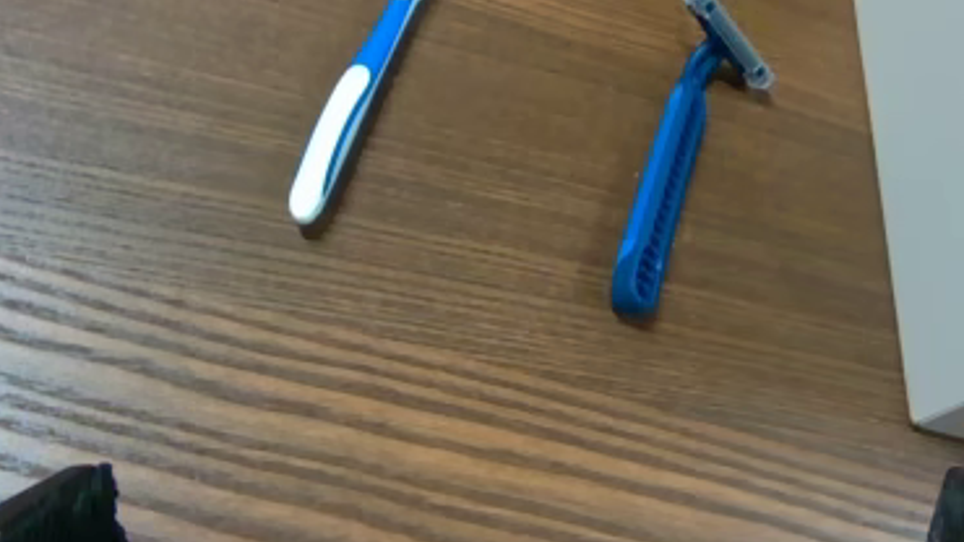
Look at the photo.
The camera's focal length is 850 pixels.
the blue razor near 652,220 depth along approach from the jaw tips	13.9 centimetres
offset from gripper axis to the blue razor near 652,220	Right by 3.4 centimetres; down by 3.4 centimetres
